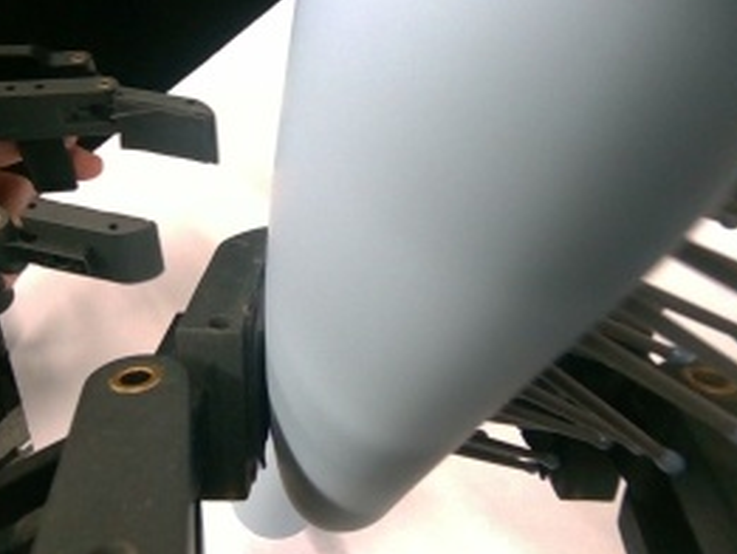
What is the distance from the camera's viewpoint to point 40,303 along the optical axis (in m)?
0.364

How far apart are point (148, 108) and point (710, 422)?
214mm

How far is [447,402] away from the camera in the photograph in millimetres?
62

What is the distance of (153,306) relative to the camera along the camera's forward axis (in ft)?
1.052

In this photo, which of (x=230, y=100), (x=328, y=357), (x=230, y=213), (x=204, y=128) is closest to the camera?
(x=328, y=357)

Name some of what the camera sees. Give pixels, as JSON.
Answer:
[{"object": "bristles", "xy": [729, 334]}]

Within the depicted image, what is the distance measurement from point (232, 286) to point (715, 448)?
0.203ft

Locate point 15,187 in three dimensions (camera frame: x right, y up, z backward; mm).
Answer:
(-140, 35, -235)

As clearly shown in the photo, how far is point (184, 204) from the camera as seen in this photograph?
0.369 m

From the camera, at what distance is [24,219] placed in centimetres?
17.5

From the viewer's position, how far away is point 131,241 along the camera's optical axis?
178mm

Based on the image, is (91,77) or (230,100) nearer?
(91,77)

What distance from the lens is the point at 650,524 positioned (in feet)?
0.227

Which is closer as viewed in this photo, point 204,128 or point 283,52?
point 204,128

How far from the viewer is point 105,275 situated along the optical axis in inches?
7.28

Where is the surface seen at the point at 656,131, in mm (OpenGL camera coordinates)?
(17, 9, -37)

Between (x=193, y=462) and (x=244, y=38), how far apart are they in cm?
48.2

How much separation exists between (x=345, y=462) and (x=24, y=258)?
0.150 metres
